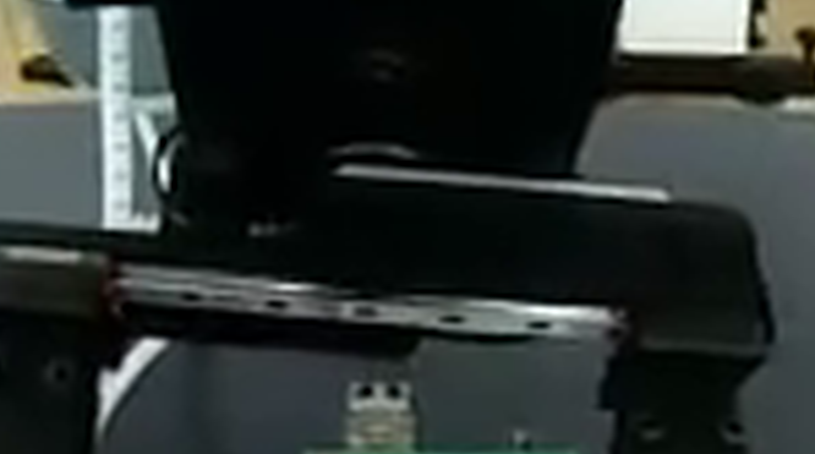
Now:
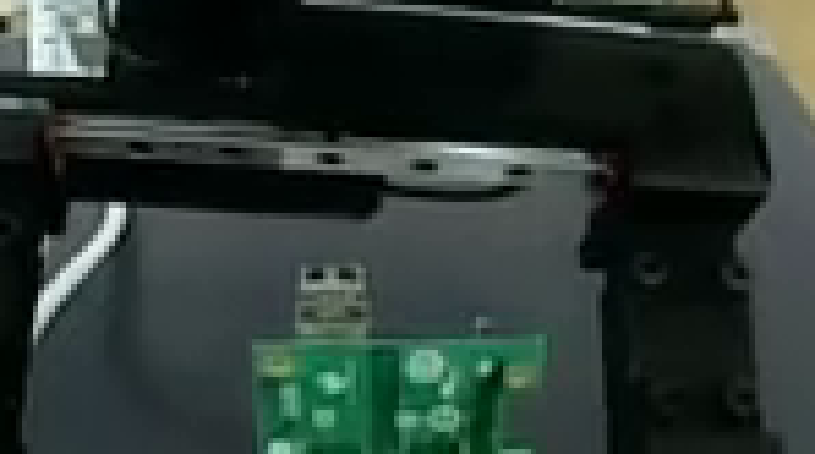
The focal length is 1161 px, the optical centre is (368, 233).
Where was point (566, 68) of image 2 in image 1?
[585, 233]
